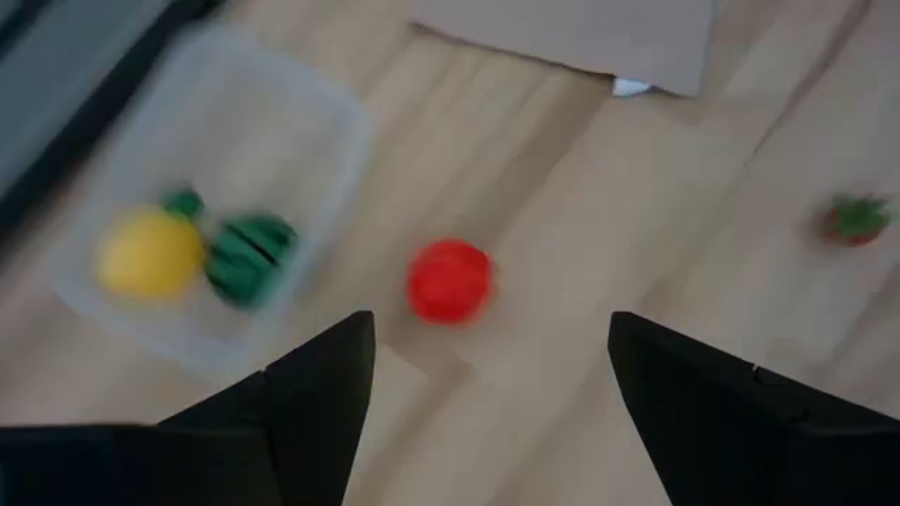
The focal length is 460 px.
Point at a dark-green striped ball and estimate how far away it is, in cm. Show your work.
Location: (252, 259)
Edges: (219, 297), (271, 215)
Span in the image = sqrt((271 - 219)^2 + (297 - 215)^2) = 97 px
Actual span ≈ 5.9 cm
Depth = focal length * actual span / span in the image = 460 * 5.9 / 97 = 28.0 cm
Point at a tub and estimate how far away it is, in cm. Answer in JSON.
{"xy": [211, 183], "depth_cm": 31.9}
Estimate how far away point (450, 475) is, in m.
0.32
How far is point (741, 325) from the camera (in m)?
0.33
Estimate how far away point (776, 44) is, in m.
0.35
